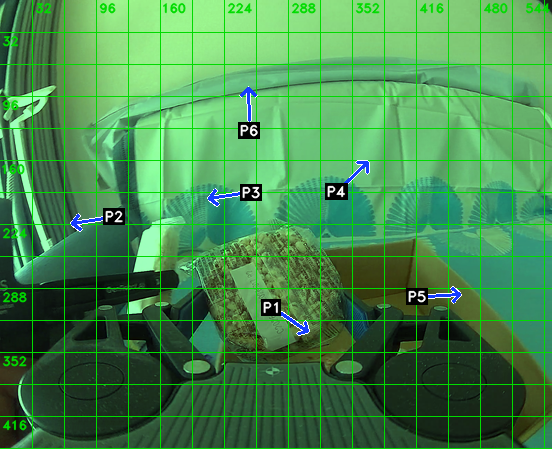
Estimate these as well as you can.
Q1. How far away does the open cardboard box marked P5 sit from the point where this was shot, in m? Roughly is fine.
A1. 0.25 metres

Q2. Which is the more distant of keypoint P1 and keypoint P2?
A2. keypoint P2

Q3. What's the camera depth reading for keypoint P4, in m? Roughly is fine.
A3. 0.60 metres

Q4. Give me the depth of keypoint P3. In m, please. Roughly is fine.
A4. 0.62 metres

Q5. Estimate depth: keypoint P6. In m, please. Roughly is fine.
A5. 0.59 metres

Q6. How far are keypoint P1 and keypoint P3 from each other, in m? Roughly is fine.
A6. 0.56 metres

